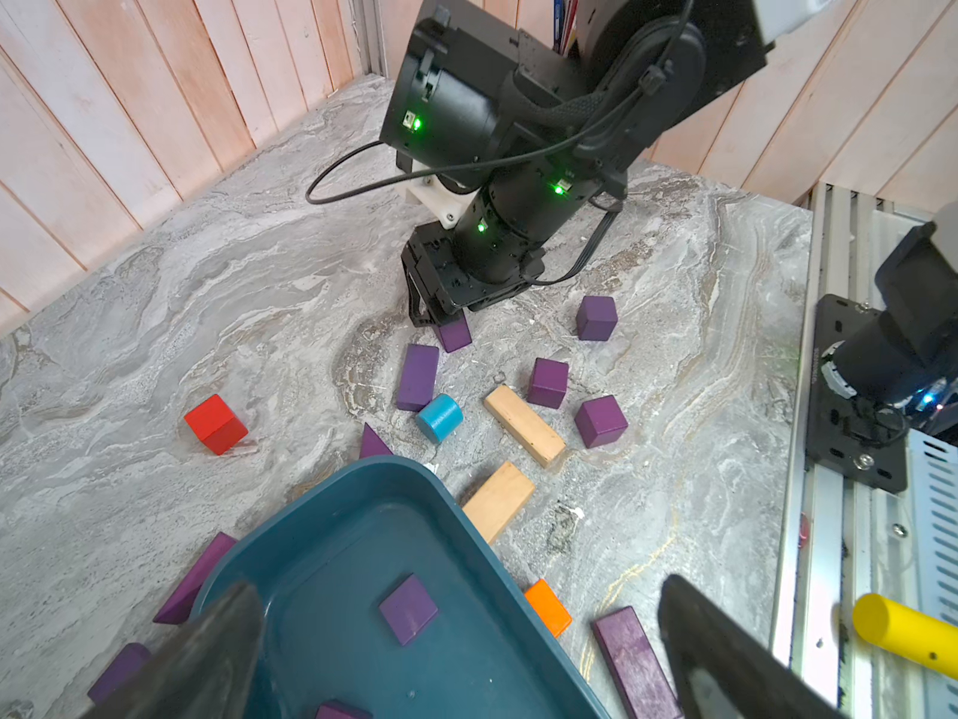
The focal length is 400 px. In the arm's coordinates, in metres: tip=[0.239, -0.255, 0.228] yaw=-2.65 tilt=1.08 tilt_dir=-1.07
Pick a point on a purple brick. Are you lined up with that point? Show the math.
Purple brick: pixel (407, 607)
Where the gripper would land if lowered vertically: (464, 641)
Gap right in the picture ≈ -0.038 m
Gap up in the picture ≈ 0.017 m
Picture right, in the arm's axes = (cos(yaw), sin(yaw)) = (cos(-2.65), sin(-2.65)) = (-0.882, -0.472)
Picture up, in the arm's axes = (-sin(yaw), cos(yaw)) = (0.472, -0.882)
Move = gap right * picture right + gap up * picture up = -0.038 * (-0.882, -0.472) + 0.017 * (0.472, -0.882) = (0.042, 0.003) m
New position = tip + move = (0.239, -0.255) + (0.042, 0.003) = (0.281, -0.252) m
Distance to move = sqrt(0.042^2 + 0.003^2) = 0.042 m
Lined up (within 0.02 m)? 0.042 >= 0.02, so no
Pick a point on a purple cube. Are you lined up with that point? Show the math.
Purple cube: pixel (603, 423)
Where the gripper would land if lowered vertically: (464, 641)
Gap right in the picture ≈ 0.113 m
Gap up in the picture ≈ 0.138 m
Picture right, in the arm's axes = (cos(yaw), sin(yaw)) = (cos(-2.65), sin(-2.65)) = (-0.882, -0.472)
Picture up, in the arm's axes = (-sin(yaw), cos(yaw)) = (0.472, -0.882)
Move = gap right * picture right + gap up * picture up = 0.113 * (-0.882, -0.472) + 0.138 * (0.472, -0.882) = (-0.035, -0.175) m
New position = tip + move = (0.239, -0.255) + (-0.035, -0.175) = (0.204, -0.430) m
Distance to move = sqrt((-0.035)^2 + (-0.175)^2) = 0.178 m
Lined up (within 0.02 m)? 0.178 >= 0.02, so no
